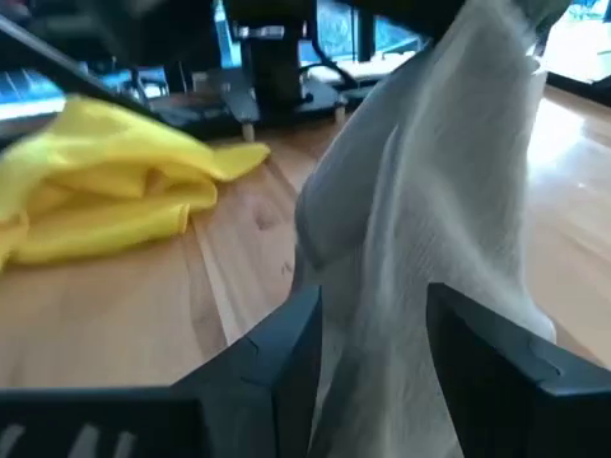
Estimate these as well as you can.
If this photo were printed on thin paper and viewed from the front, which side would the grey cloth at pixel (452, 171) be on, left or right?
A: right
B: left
A: right
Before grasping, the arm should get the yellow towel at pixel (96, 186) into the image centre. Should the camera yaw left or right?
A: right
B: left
B: left
